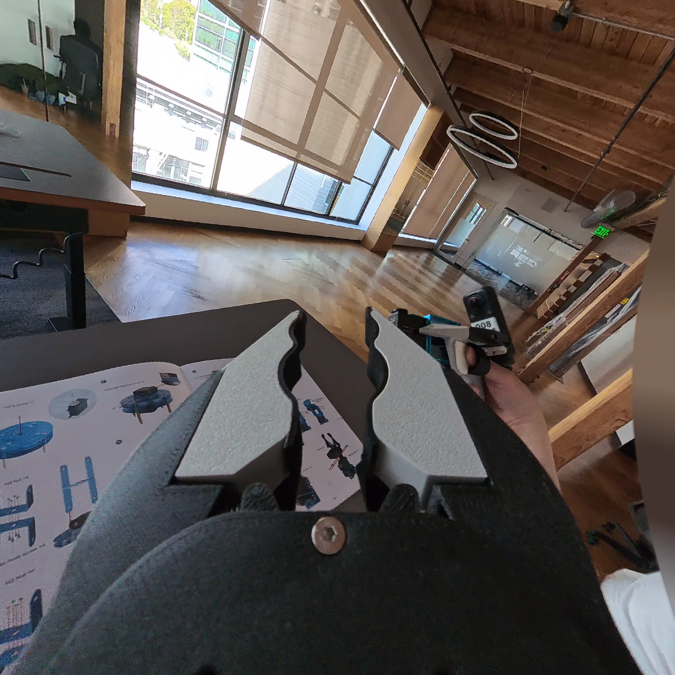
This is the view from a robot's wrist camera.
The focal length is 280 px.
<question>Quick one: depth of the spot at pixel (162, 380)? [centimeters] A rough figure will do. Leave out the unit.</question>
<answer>38</answer>
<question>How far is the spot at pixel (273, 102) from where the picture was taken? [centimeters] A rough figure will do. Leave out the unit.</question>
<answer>323</answer>
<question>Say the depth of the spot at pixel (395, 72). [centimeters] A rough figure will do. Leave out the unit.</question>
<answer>421</answer>
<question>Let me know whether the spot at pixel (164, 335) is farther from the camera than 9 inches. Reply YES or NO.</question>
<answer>YES</answer>
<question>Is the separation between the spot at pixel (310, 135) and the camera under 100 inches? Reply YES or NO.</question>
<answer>NO</answer>
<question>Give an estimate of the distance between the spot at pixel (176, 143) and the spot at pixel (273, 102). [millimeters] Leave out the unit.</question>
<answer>1182</answer>
